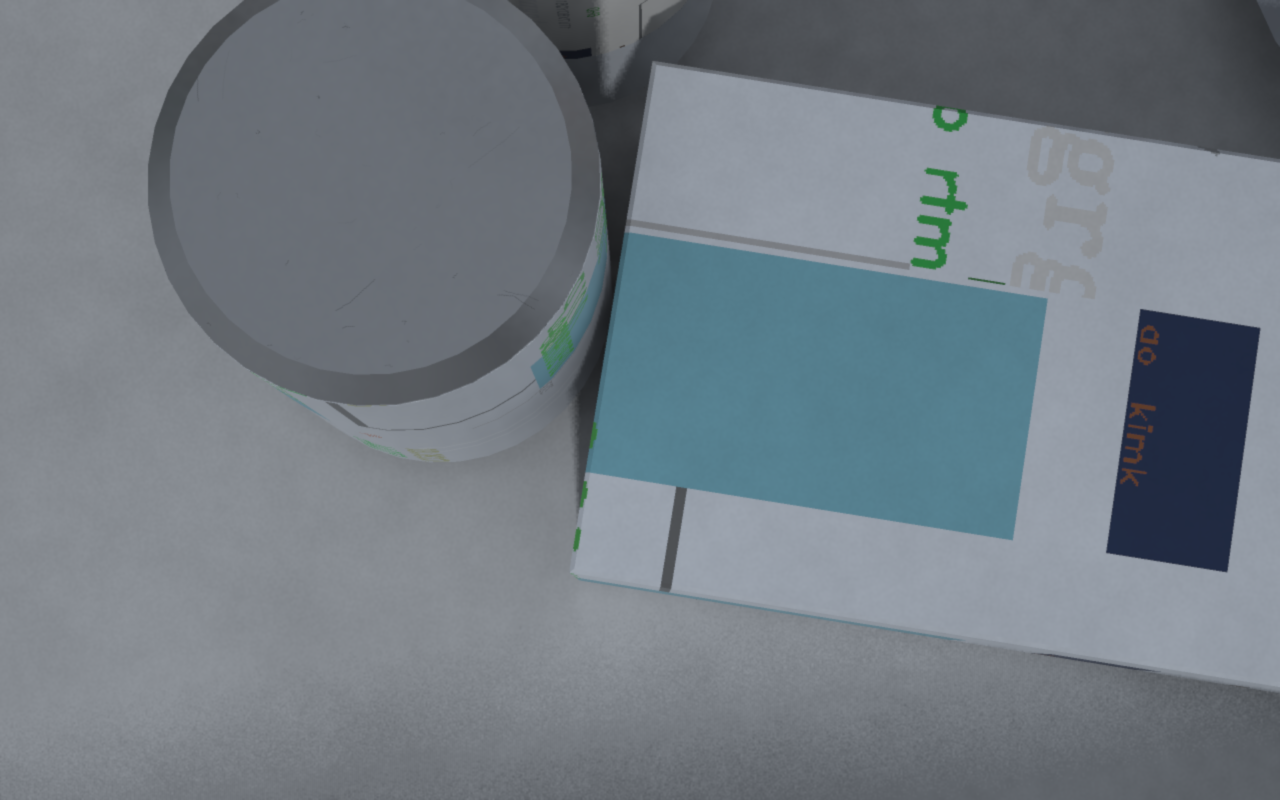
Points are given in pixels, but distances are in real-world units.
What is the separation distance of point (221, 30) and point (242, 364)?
0.049m

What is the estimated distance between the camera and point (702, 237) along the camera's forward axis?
392 mm

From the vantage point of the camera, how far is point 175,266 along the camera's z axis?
0.335m

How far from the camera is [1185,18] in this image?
46.0 cm

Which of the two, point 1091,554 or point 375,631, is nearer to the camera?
point 1091,554

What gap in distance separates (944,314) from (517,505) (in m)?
0.103

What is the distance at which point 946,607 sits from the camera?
0.385 metres

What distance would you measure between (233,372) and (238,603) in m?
0.045

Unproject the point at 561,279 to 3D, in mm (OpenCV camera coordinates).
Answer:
(-11, -17, 334)

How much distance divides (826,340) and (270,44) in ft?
0.357

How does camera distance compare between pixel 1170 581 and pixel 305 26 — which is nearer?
pixel 305 26

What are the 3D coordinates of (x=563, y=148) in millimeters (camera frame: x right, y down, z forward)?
(-11, -36, 334)

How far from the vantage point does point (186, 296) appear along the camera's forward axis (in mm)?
335

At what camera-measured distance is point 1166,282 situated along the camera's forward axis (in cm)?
39.1

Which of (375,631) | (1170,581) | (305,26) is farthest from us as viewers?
(375,631)

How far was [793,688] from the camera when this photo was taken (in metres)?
0.447

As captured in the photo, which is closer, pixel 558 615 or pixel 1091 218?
pixel 1091 218

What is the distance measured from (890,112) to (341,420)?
106 millimetres

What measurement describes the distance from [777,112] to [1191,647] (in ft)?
0.371

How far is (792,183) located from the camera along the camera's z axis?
39.3 cm

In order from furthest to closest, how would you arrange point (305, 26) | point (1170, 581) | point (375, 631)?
point (375, 631)
point (1170, 581)
point (305, 26)

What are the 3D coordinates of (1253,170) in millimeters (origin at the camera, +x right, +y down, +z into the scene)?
(104, -39, 393)

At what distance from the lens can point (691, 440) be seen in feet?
1.274
